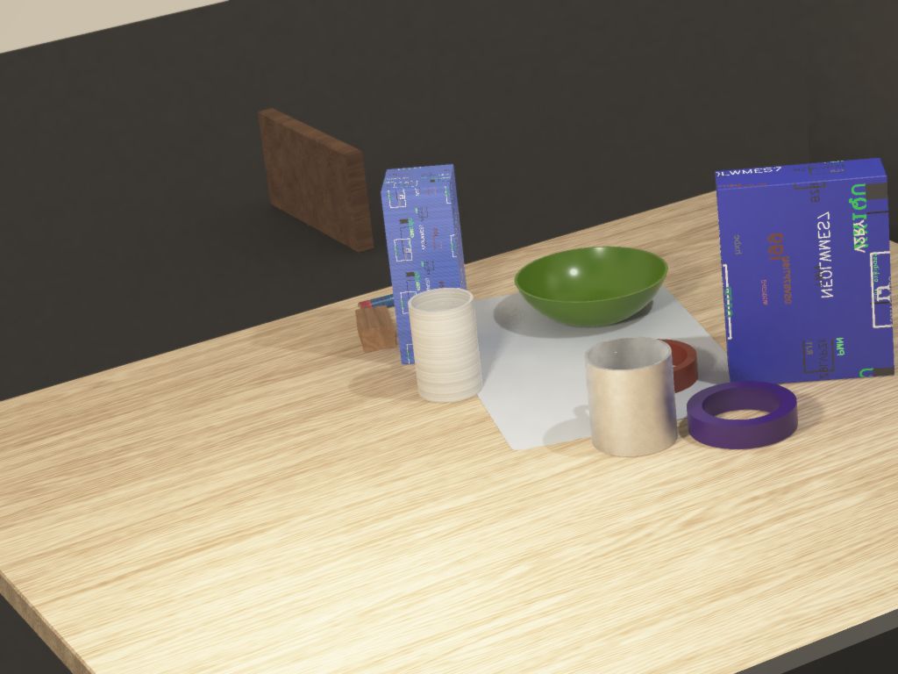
How far apart are the bowl near (592, 284) and the spot at (275, 644) in real space, point to point? Answer in a sentence. Answer: From the bowl near (592, 284) to the spot at (275, 644) it is 0.79m.
How far apart are the spot at (51, 43) and the box near (806, 271) in real space, point to point? Answer in a sentence. Answer: From the spot at (51, 43) to the box near (806, 271) it is 4.86m.
How far apart are the spot at (834, 498) and the spot at (481, 170) in real space, point to point? Answer in a sentence. Answer: From the spot at (834, 498) to the spot at (481, 170) it is 3.33m.
How far apart are the spot at (765, 191) and the spot at (773, 155) in real space, point to point? Answer in a sentence. Answer: From the spot at (765, 191) to the spot at (773, 155) it is 3.04m.
Which lies at a shorter distance from the camera: the spot at (481, 170) or the spot at (765, 191)? Answer in a sentence. Answer: Looking at the spot at (481, 170) and the spot at (765, 191), the camera sits closer to the spot at (765, 191).
